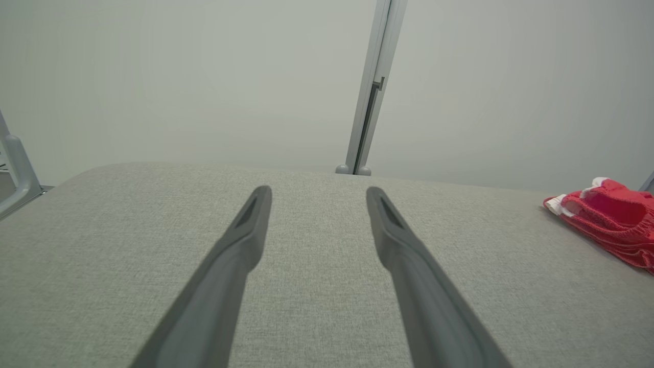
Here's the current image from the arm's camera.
Depth of point (504,100) from the viewer?

703 millimeters

Relative to the camera, is point (96,138) farther off than point (183,344)? Reply YES or NO.

YES

Say the depth of point (160,290).

210 millimeters

Tell me whether point (210,152) is closer to the camera than point (424,194). Reply YES or NO.

NO

